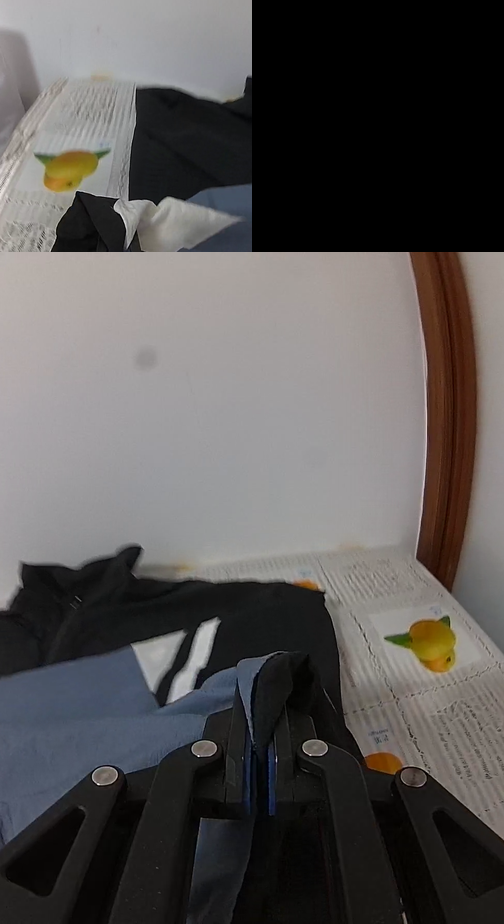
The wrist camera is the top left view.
| the spot at (97, 58) ↔ the bed cover at pixel (65, 128) distance | 16.3 cm |
| the spot at (52, 214) ↔ the spot at (4, 178) distance | 7.3 cm |
| the spot at (247, 135) ↔ the spot at (60, 147) distance | 24.1 cm |
| the spot at (40, 227) ↔ the spot at (175, 224) distance | 10.9 cm |
| depth to the bed cover at pixel (65, 128) | 26.6 cm |
